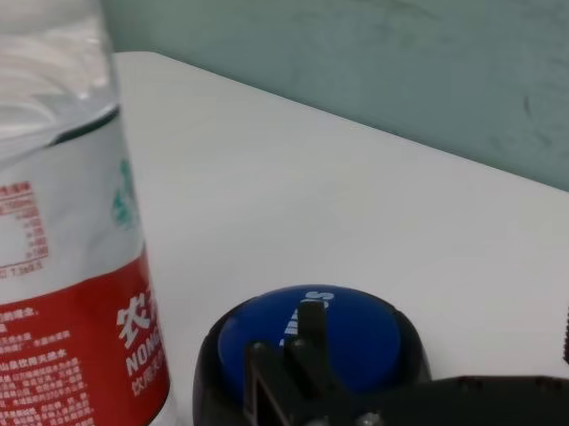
Work out how far the surface at (137, 21) is from the camera's viewpoint. I need it in mm. Roughly is fine. approximately 887mm
Between the bottle @ (43, 226) and the surface at (290, 4), what's closest to the camera? the bottle @ (43, 226)
What's the range from the camera to the surface at (386, 101)? I need it in mm. Roughly is fine. approximately 505mm
Judging from the image, how far is the bottle @ (43, 226) from the surface at (445, 331)? I need it in mm. Roughly is fine. approximately 185mm
Is the separation between the surface at (445, 331) and the camera under 500mm? (yes/no) yes
I'd like the distance from the camera to the surface at (286, 57). I need it in mm. Roughly is fine. approximately 604mm
